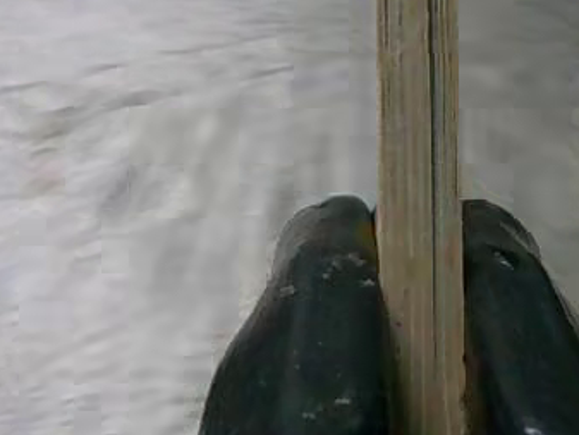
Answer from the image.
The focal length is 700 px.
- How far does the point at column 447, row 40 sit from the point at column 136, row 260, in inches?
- 20.5 inches
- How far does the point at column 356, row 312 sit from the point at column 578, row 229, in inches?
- 24.9 inches
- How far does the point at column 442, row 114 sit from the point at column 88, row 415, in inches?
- 17.0 inches
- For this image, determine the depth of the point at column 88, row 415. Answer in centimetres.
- Looks like 45.1 centimetres.
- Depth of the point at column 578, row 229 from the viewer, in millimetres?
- Looks like 638 millimetres.
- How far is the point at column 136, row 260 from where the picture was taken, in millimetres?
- Somewhere near 566 millimetres.
